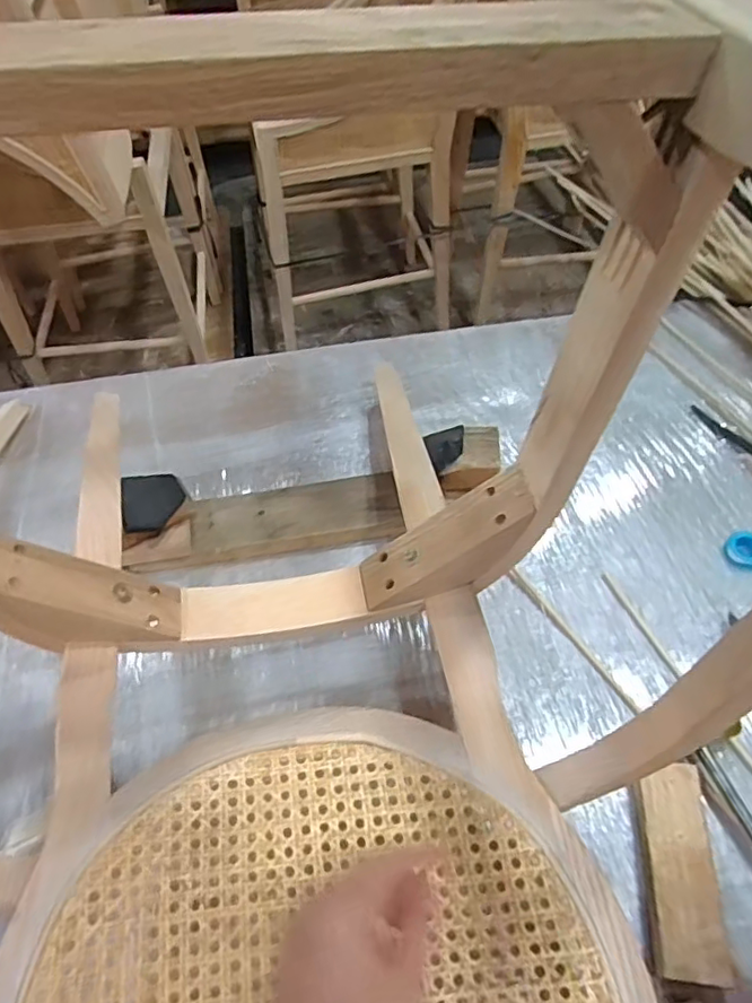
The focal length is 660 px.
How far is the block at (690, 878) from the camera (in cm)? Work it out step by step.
Endpoints: (658, 771), (698, 987)
Actual size ≈ 18.5 cm
Apparent size = √((698 - 658)² + (987 - 771)²) = 220 px
Distance from the camera = focal length × actual size / apparent size = 660 × 18.5 / 220 = 55.5 cm
